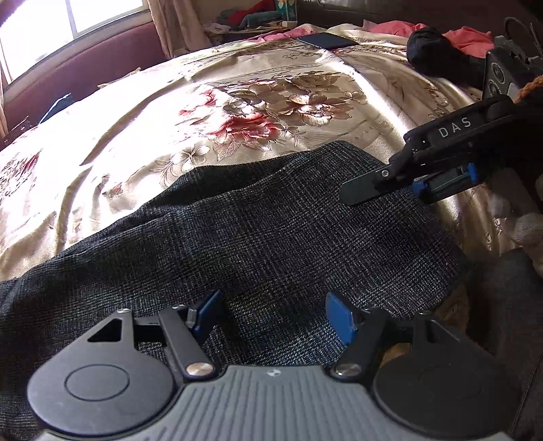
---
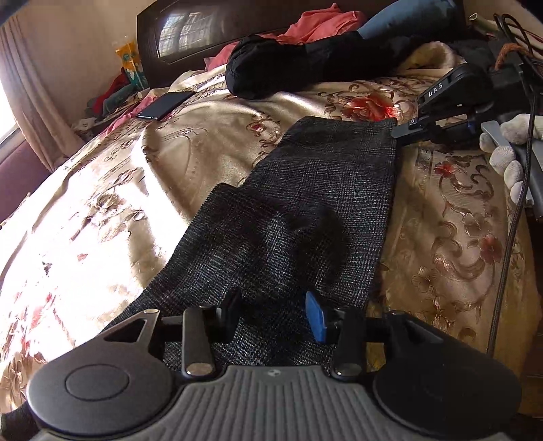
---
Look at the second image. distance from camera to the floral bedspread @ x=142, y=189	31 cm
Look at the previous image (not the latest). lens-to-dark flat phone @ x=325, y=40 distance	76 cm
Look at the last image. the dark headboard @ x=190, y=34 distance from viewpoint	89 cm
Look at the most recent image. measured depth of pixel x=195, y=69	99 cm
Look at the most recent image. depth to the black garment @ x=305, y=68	41 cm
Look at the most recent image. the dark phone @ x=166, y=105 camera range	74 cm
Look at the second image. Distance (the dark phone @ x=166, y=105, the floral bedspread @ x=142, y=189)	61 cm
